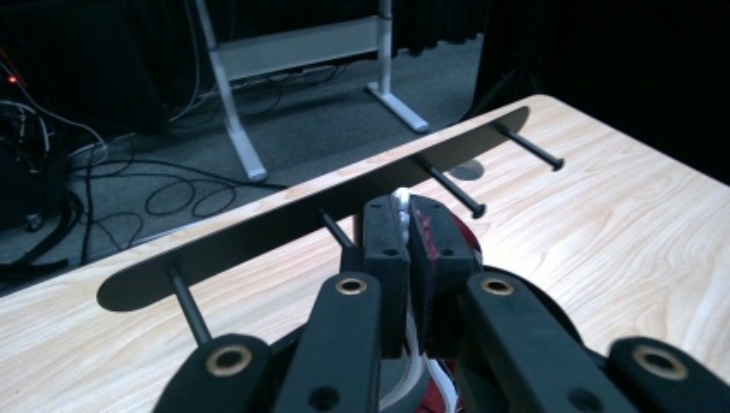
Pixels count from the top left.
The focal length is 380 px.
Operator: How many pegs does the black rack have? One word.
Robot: Four
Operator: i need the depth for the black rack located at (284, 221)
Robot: 165 mm
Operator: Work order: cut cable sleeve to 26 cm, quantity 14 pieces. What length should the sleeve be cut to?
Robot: The sleeve should be cut to 26 cm.
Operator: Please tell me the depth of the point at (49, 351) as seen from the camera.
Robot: 318 mm
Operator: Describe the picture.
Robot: A black robot gripper reaches over a light wood-grain table where a long black rack with pegs lies, with cables and a metal-legged frame on the grey floor beyond.
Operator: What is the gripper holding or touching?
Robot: The gripper seems to be pinching something thin and white between its fingertips.
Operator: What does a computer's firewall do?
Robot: Filters network traffic
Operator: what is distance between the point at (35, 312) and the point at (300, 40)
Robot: 1438 mm
